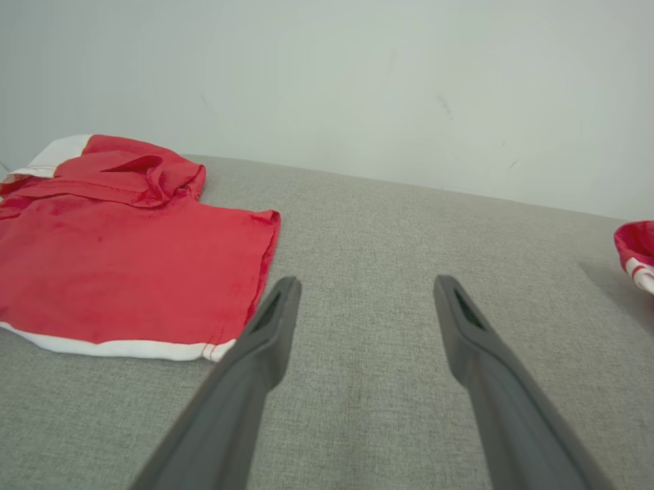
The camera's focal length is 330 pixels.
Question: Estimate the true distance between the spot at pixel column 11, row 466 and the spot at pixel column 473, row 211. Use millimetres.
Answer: roughly 408 mm

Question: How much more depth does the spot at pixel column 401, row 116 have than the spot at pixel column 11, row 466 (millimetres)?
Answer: roughly 448 mm

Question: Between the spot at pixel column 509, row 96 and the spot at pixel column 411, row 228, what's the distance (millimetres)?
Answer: roughly 412 mm

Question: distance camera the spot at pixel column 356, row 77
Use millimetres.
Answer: roughly 575 mm

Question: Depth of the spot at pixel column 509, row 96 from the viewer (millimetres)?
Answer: roughly 557 mm

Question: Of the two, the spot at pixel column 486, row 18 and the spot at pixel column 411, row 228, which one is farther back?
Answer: the spot at pixel column 486, row 18

